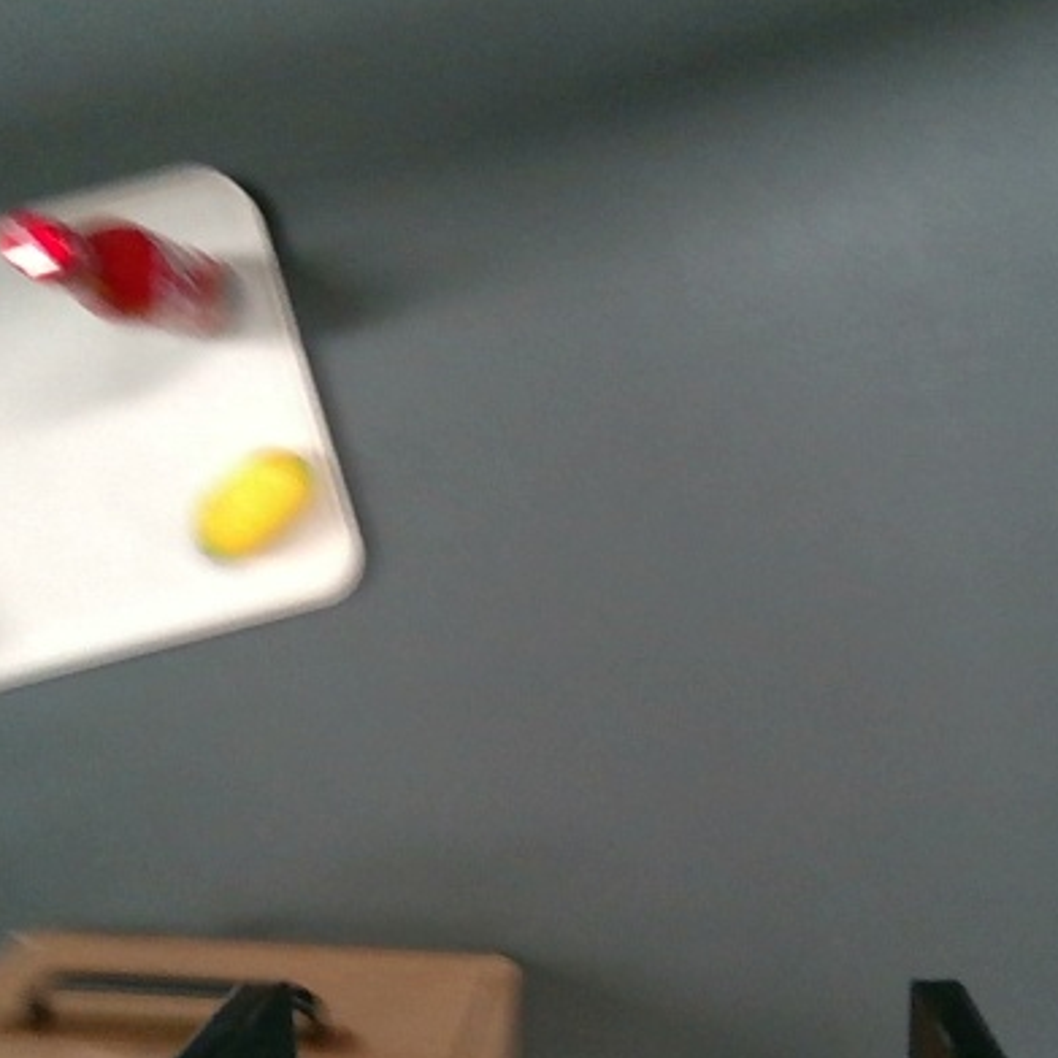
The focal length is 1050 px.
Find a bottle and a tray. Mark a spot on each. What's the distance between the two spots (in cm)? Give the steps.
Bottle: pixel (131, 274), depth ≈ 51.6 cm
Tray: pixel (23, 450), depth ≈ 63.6 cm
Offset in the image plane ≈ 14.3 cm
Depth offset = 63.6 - 51.6 = 12.0 cm
Distance = √(offset in the image plane² + depth offset²) = √(14.3² + 12.0²) = 18.7 cm
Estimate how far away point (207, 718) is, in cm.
67.5
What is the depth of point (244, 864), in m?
0.695
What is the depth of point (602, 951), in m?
0.715
